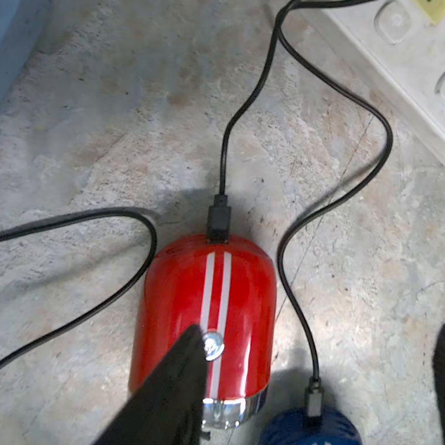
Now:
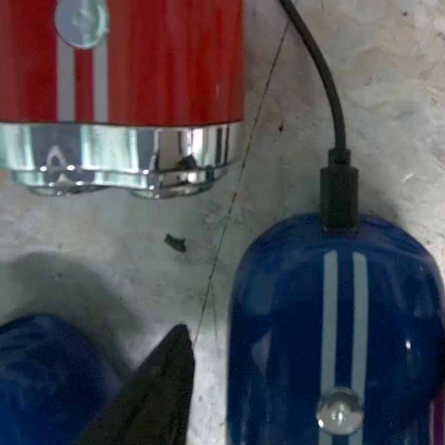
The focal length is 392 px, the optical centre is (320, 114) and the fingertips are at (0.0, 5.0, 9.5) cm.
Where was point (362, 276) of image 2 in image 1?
out of view
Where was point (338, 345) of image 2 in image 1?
out of view
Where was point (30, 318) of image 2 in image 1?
out of view
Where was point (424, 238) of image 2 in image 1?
[348, 411]
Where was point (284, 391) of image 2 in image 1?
out of view
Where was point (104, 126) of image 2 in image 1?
[218, 400]
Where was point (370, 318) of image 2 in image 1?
out of view
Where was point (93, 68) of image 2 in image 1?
[212, 369]
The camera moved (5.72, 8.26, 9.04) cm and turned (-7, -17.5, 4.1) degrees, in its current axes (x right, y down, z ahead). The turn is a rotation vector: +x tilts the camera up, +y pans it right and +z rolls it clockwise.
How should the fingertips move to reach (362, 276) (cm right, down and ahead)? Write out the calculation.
In image 1: out of view, so can't triangulate
Depth ~ 8.6 cm
Right of the camera ~ 0.9 cm
Down from the camera ~ 3.3 cm
Offset = (right, down, depth) - fingertips = (0.9, 3.3, 8.6) - (0.0, 5.0, 9.5) = (0.9, -1.7, -0.9) cm
Between the fingers? no
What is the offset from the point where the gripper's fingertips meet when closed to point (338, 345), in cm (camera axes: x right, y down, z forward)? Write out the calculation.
In image 1: out of view, so can't triangulate
Depth ~ 8.4 cm
Right of the camera ~ 0.4 cm
Down from the camera ~ 4.6 cm
Offset = (right, down, depth) - fingertips = (0.4, 4.6, 8.4) - (0.0, 5.0, 9.5) = (0.4, -0.4, -1.1) cm
Between the fingers? yes
